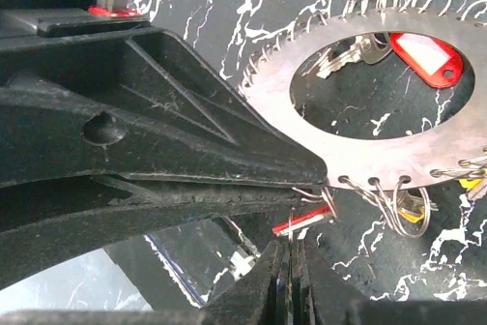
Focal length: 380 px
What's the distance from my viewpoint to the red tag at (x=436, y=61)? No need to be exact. 21 cm.
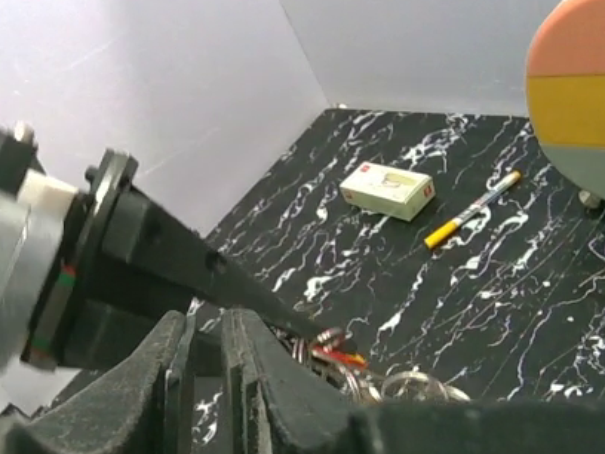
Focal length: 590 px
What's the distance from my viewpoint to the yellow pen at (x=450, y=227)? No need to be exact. 68 cm.
